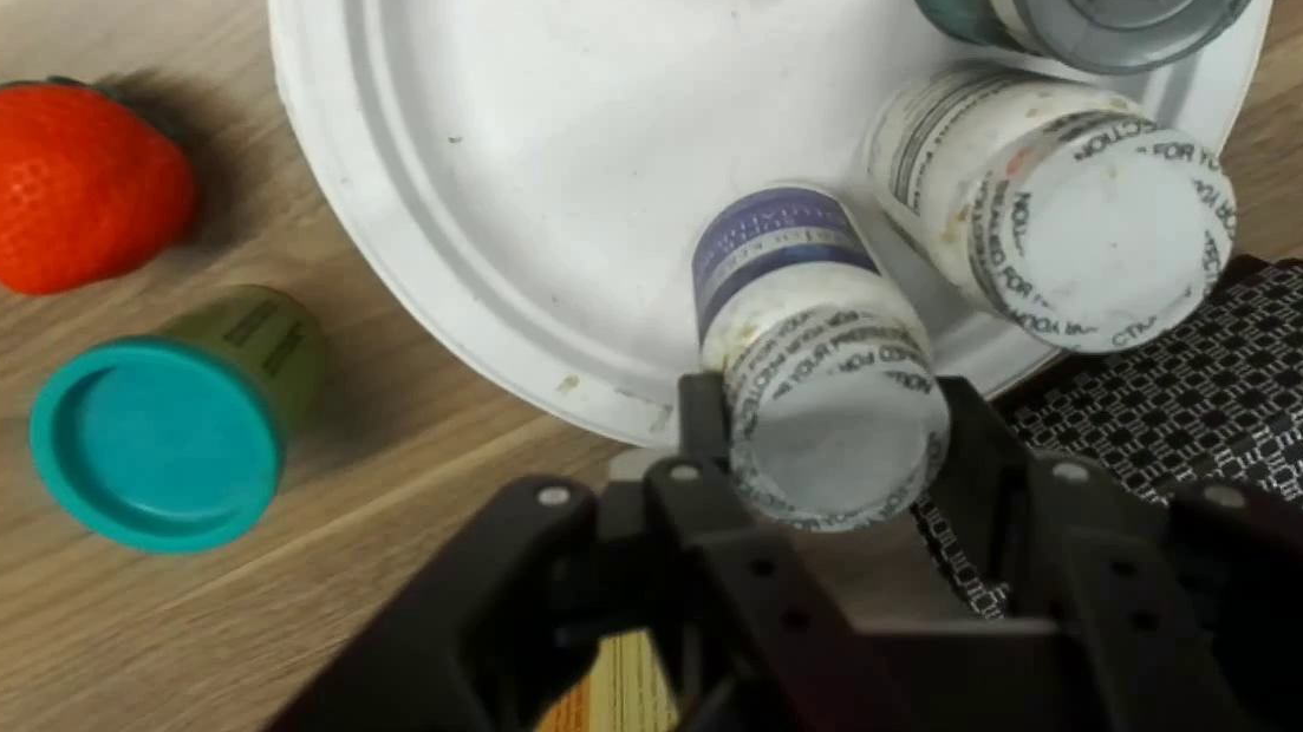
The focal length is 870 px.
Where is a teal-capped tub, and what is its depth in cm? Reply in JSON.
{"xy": [157, 443], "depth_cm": 19.0}
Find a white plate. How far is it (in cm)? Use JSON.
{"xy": [569, 117], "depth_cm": 21.4}
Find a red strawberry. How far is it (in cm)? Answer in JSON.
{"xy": [70, 183], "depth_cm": 17.8}
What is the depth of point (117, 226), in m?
0.185
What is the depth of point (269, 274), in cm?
22.9
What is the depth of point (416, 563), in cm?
26.5
